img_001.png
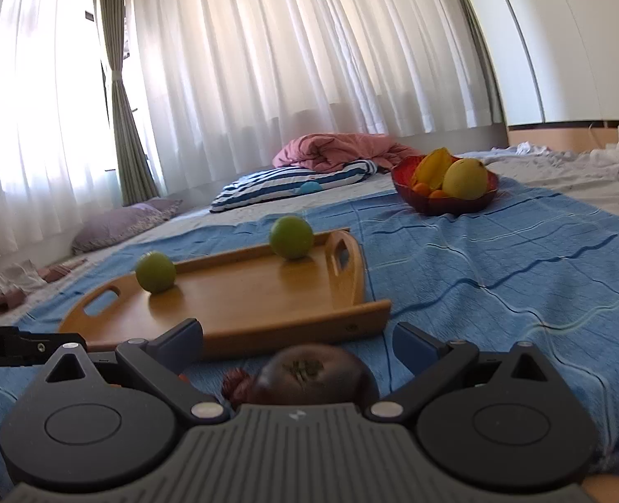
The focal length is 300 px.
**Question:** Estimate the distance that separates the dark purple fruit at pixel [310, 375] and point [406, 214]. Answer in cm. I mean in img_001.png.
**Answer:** 42.3 centimeters.

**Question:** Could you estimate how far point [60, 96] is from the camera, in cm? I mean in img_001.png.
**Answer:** 111.7 centimeters.

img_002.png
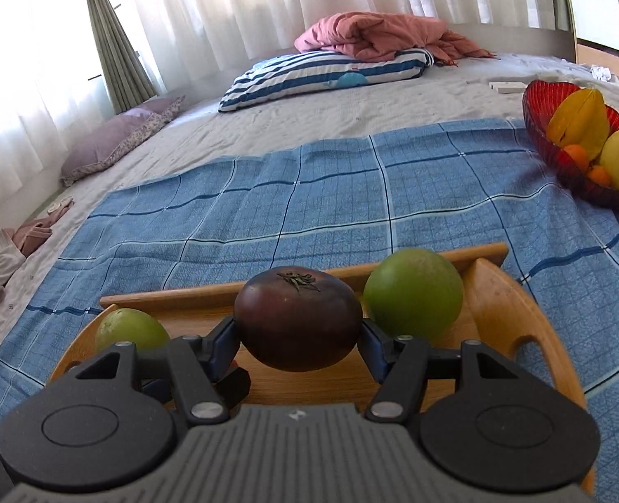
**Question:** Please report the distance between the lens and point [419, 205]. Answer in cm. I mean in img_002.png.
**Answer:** 29.5 centimeters.

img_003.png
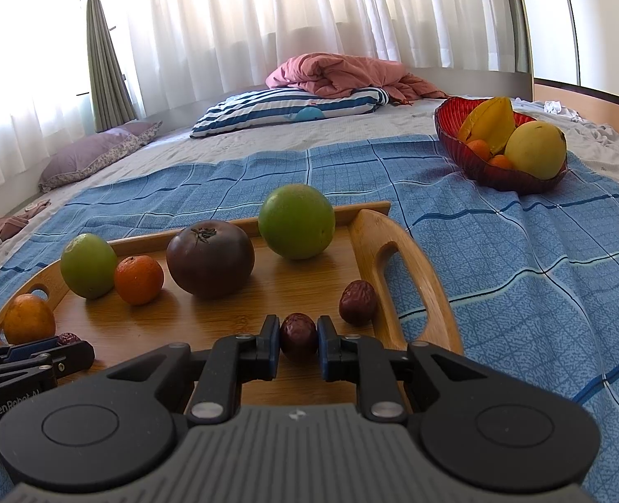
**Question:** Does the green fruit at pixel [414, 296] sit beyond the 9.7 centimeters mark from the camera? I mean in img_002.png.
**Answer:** Yes.

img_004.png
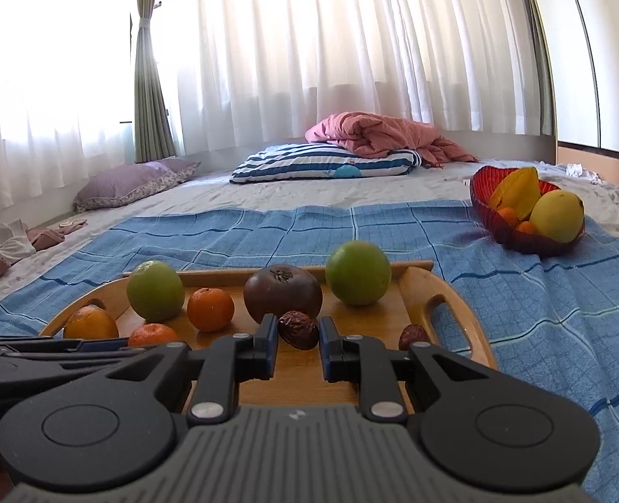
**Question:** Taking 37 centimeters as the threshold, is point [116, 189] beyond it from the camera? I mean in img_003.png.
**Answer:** Yes.

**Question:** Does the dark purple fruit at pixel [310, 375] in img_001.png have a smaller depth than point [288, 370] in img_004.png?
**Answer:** Yes.

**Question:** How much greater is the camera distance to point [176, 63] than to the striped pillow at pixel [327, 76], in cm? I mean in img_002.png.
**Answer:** 46.5 centimeters.

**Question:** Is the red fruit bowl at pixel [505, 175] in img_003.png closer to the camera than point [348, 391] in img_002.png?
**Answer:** No.

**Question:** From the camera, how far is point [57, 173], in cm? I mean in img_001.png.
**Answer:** 112.0 centimeters.

